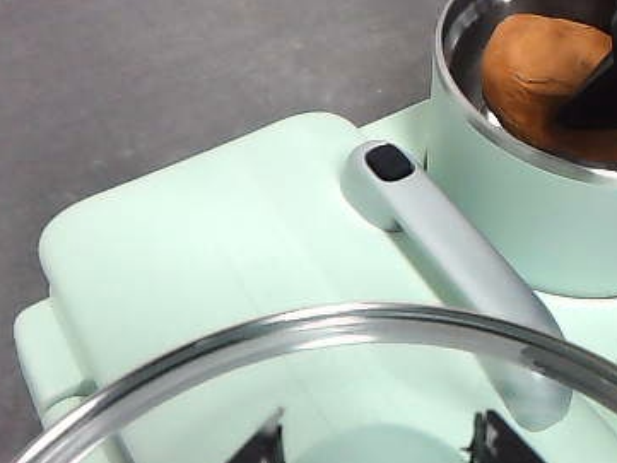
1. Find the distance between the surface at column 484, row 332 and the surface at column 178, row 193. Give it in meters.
0.229 m.
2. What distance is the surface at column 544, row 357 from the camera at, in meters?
0.174 m.
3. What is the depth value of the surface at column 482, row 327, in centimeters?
17.8 cm.
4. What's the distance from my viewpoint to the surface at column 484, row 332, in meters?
0.178 m.
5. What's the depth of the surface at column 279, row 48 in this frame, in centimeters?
58.2 cm.
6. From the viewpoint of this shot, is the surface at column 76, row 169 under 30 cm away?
No.
